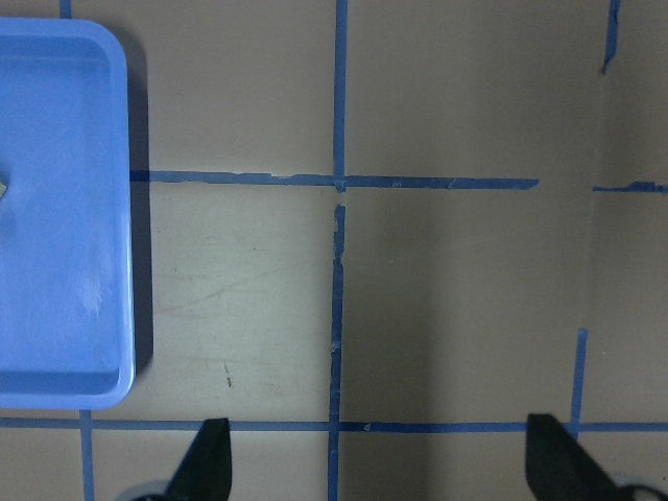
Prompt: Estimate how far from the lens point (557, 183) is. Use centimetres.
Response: It's 44.9 centimetres away.

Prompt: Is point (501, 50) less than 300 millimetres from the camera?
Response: no

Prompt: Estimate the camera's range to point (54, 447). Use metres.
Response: About 0.470 metres from the camera.

